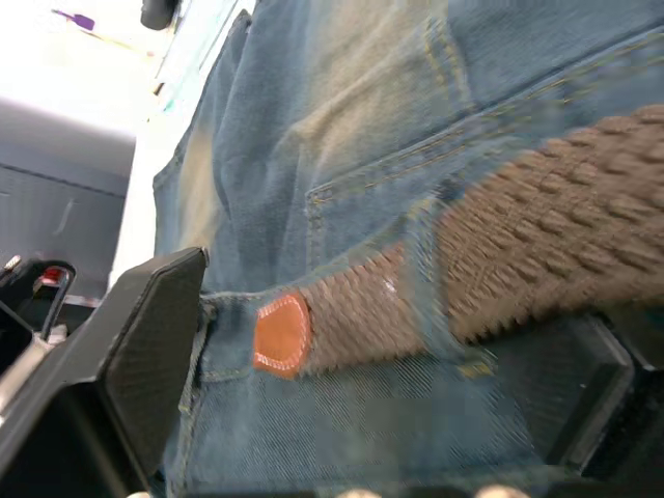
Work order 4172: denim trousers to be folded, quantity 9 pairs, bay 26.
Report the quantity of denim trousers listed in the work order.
The work order lists 9 pairs of denim trousers.
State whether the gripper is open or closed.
The gripper is open, with its dark jaws spread apart.
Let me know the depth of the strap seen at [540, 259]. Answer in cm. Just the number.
7.2
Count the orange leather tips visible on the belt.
Just one.
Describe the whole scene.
Faded blue denim clothing lies spread over a pale surface, with a brown braided belt threaded through a loop and ending in an orange leather tip. Dark gripper jaws show at the lower left and lower right. The background at the upper left is bright and blurry, with a few small items on the pale surface.
